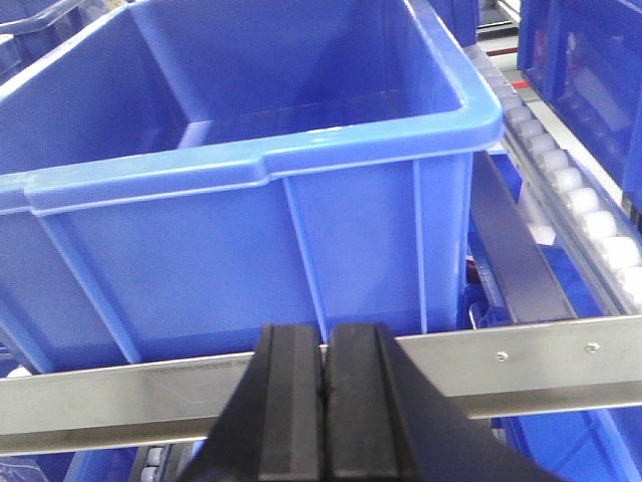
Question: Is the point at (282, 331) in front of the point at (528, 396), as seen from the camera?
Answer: Yes.

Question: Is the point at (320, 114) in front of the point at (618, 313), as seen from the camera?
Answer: No.

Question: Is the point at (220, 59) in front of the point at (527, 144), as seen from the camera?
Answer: No.

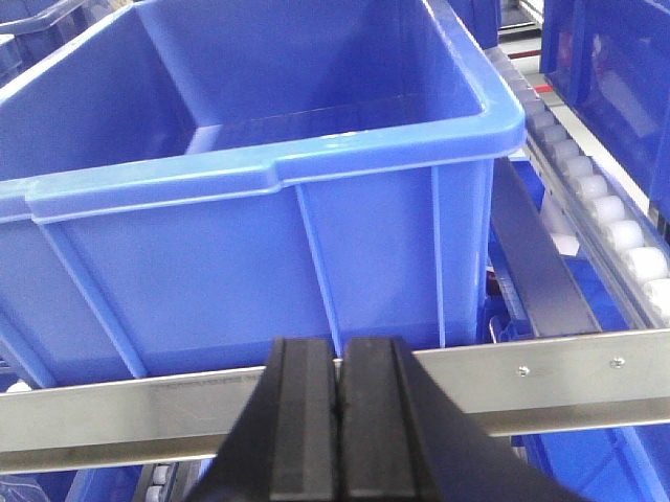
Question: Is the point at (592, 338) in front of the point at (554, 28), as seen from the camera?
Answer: Yes.

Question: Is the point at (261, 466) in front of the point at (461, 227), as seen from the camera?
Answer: Yes.

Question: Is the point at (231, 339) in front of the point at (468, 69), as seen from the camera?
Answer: No.

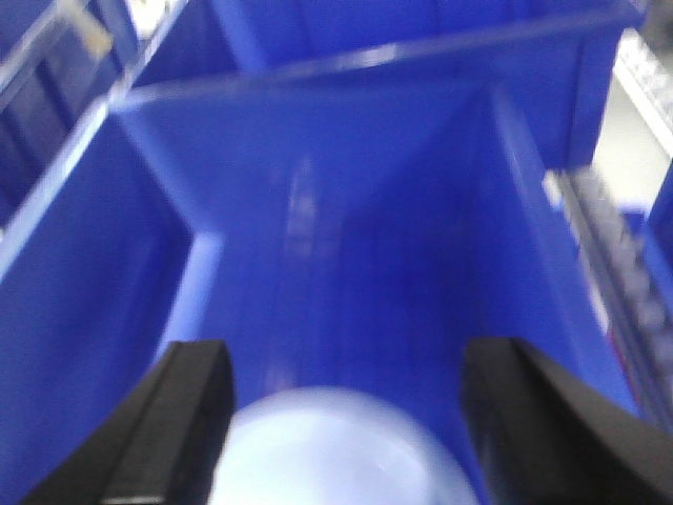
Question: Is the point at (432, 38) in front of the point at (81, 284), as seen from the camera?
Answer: No.

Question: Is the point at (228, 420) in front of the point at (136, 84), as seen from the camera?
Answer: Yes.

